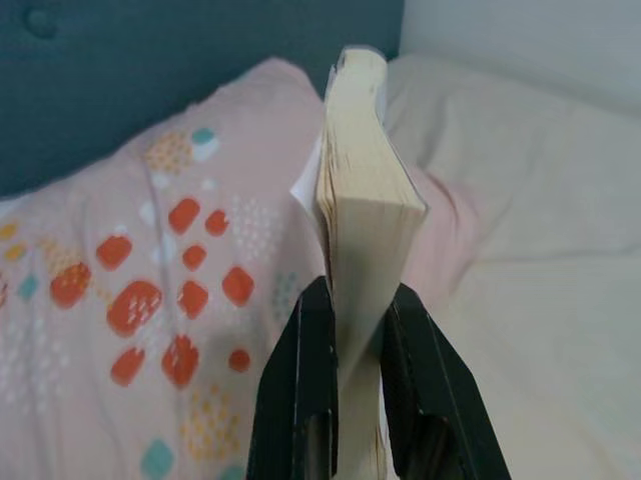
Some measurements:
Query: Where along the depth axis is the book near x=363, y=210, counting from the camera? No need to be exact. Say it as you would aloud.
Result: Three inches.
Query: please estimate depth for pixel x=76, y=341
No need to be exact. Say it as you would aloud.
Result: Twelve inches.
Query: How far away does pixel x=319, y=301 sit from the point where this was shot? No need to be exact. Say it as you would aloud.
Result: Three inches.
Query: Say how far pixel x=265, y=291 is from pixel x=276, y=383. No need to be exact. Say it as you would aloud.
Result: Twelve inches.
Query: Range to pixel x=265, y=291? No need to be exact. Say it as you would aloud.
Result: Fourteen inches.
Query: Give me the range from the camera to pixel x=233, y=333. No need to be exact. Say it as you would aloud.
Result: Thirteen inches.
Query: If I'm looking through this camera, how far away is pixel x=151, y=298? No need to be exact. Say it as you would aloud.
Result: Thirteen inches.
